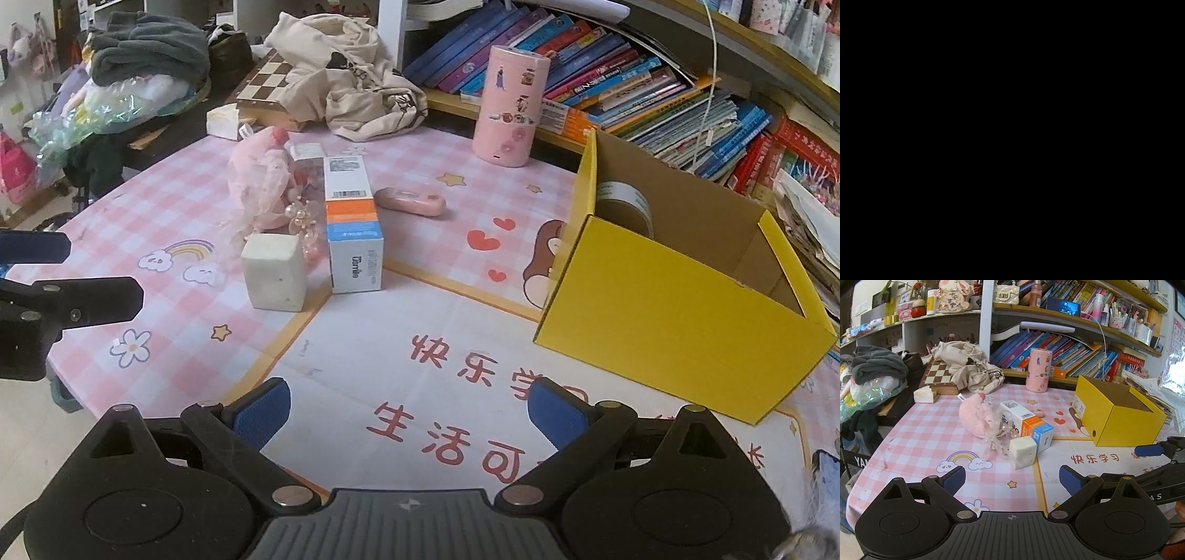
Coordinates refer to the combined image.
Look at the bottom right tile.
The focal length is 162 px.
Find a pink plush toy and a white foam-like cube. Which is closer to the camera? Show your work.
Pink plush toy: pixel (976, 418), depth ≈ 32.4 cm
White foam-like cube: pixel (1023, 451), depth ≈ 27.1 cm
Comparison: 27.1 < 32.4
Answer: white foam-like cube
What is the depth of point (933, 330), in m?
0.736
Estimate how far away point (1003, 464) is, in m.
0.301
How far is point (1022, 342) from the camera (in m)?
0.636
